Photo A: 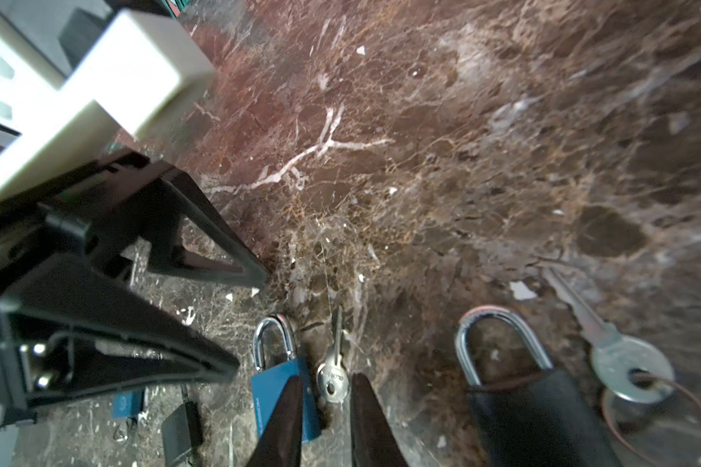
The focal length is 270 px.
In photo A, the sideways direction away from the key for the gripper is left.
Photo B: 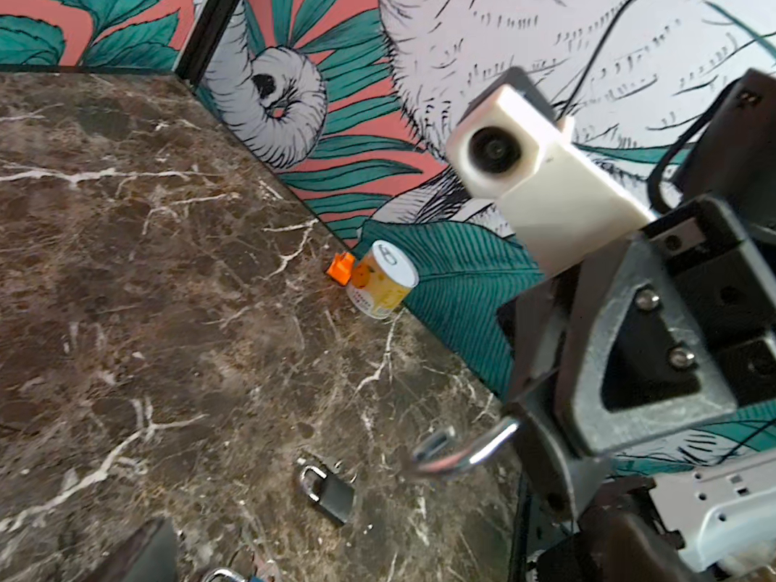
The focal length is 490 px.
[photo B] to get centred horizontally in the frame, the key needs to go right.
